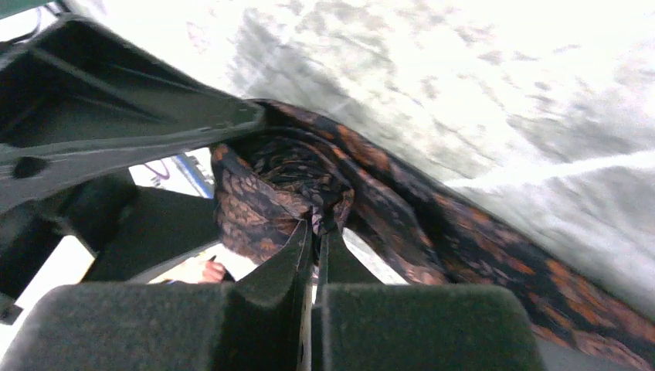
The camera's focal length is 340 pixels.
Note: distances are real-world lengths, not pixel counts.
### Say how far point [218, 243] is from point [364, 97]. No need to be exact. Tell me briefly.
Looks like 5 inches.

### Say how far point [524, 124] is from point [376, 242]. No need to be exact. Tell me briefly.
Looks like 3 inches.

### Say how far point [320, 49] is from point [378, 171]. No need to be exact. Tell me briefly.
Looks like 2 inches.

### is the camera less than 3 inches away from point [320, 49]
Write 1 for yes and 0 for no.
0

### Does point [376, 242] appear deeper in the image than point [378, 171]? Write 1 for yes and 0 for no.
1

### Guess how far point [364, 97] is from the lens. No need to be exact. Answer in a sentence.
I'd say 5 inches.

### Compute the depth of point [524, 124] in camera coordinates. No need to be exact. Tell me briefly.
About 3 inches from the camera.

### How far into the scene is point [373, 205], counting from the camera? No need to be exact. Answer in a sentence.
I'd estimate 5 inches.

